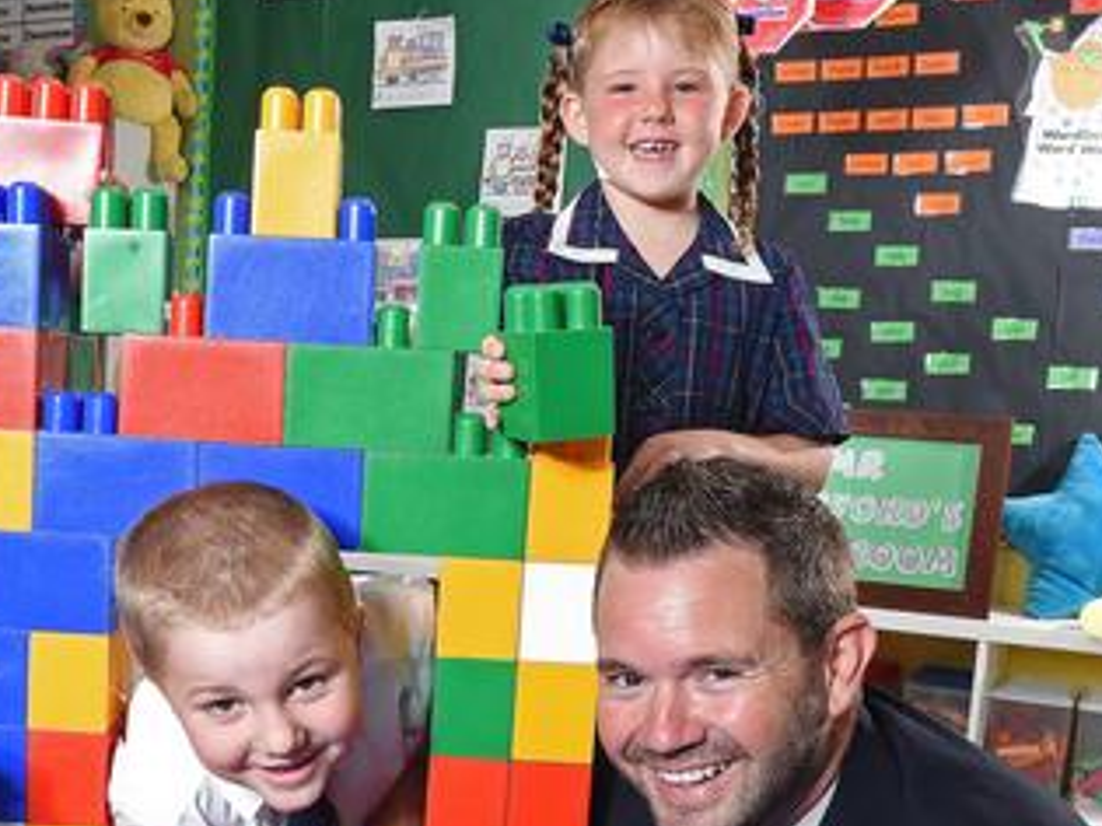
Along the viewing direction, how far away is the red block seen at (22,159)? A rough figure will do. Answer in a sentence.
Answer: It's 1.8 m away.
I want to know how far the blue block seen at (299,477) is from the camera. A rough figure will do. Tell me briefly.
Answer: Looks like 1.7 m.
